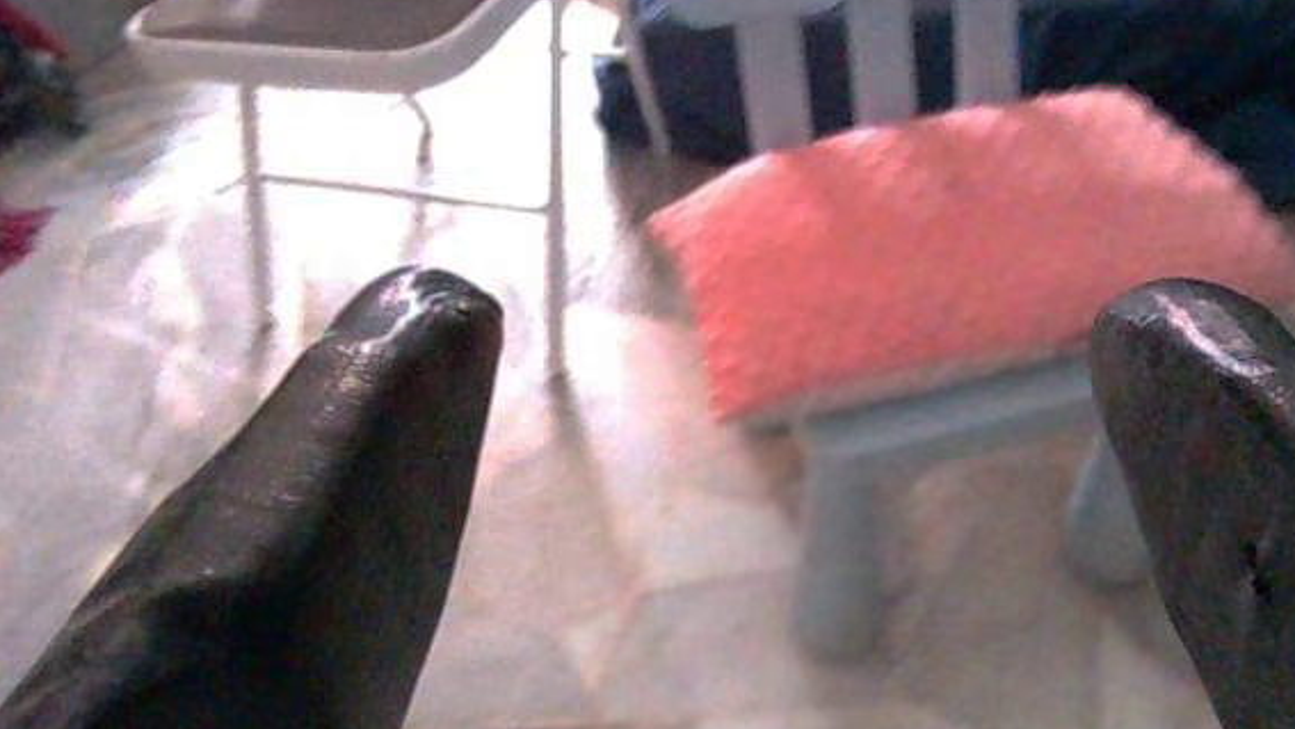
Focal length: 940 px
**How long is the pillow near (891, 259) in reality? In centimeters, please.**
The object referred to as the pillow near (891, 259) is roughly 41 centimeters long.

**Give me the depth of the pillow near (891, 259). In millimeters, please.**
The camera sees the pillow near (891, 259) at a depth of 634 millimeters.

